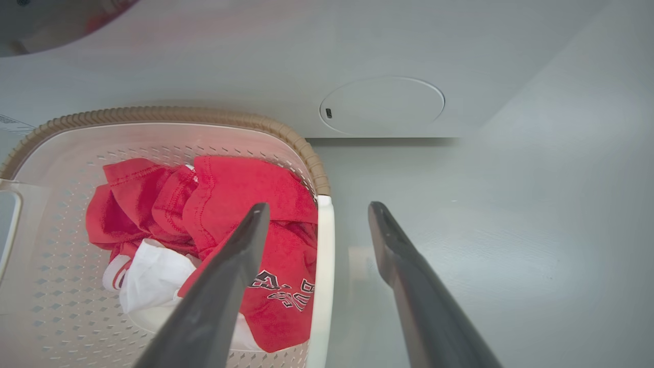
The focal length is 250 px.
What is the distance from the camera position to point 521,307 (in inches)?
9.90

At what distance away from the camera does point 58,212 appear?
0.763ft

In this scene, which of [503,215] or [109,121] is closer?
[109,121]

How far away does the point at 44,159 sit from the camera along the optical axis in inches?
8.59

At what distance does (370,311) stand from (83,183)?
0.325 m

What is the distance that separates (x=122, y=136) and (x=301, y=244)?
0.638 feet

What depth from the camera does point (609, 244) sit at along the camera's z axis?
0.247m

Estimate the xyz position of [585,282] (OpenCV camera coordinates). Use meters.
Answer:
(0.261, 0.079, 0.245)

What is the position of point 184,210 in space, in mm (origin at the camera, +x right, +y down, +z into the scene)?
(-116, 5, 205)

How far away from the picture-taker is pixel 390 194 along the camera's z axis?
11.89 inches

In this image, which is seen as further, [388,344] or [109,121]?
[388,344]

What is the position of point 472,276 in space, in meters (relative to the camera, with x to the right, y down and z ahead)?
(0.153, 0.077, 0.267)

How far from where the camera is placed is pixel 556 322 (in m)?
0.242

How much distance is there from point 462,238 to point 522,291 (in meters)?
0.077

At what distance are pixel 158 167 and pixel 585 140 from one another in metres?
0.442

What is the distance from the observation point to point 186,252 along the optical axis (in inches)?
8.46

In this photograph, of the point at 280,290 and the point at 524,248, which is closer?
the point at 280,290

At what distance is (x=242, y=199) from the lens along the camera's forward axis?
0.201 metres

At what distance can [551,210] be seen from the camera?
0.265 meters

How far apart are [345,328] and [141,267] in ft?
0.685

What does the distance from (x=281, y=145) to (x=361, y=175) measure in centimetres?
14.3
